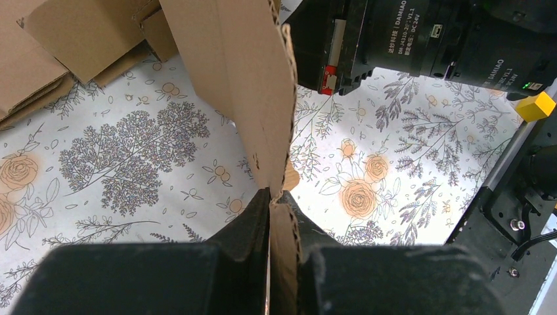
Depth reading at the spot at pixel [32, 50]? [metres]
about 0.24 metres

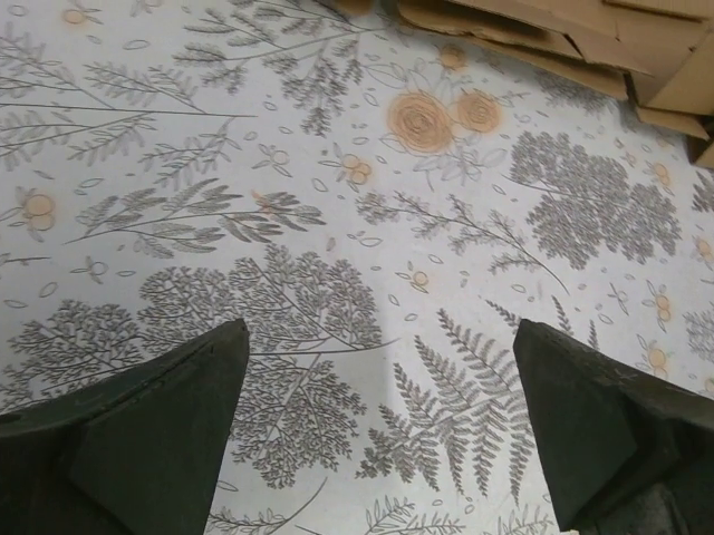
Depth reading at the spot at pixel [290, 217]? [metres]
about 0.24 metres

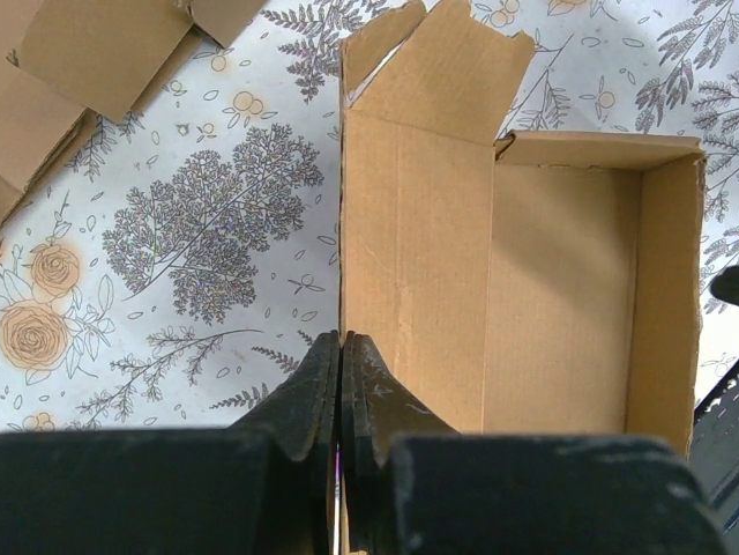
Depth reading at the box @ [555, 289]? [metres]
about 0.29 metres

